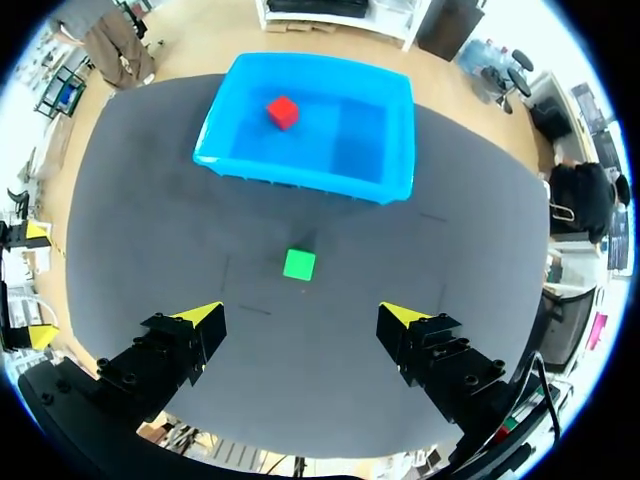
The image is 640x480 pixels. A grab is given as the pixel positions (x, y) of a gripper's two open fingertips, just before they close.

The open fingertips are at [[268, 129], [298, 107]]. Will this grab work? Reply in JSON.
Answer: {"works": true}

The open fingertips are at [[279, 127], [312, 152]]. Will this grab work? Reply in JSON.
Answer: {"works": false, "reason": "finger_hits_object"}

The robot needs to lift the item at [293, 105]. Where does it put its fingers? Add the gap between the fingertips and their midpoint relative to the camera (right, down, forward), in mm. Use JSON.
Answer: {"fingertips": [[264, 116], [305, 119]], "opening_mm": 56, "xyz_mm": [-32, -155, 253]}

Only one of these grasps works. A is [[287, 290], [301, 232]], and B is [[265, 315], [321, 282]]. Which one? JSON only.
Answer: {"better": "A", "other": "slips"}

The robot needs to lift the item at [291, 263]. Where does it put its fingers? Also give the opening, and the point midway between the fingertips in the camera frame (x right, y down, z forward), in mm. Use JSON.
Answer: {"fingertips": [[279, 258], [322, 267]], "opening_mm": 52, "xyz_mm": [-9, 35, 246]}

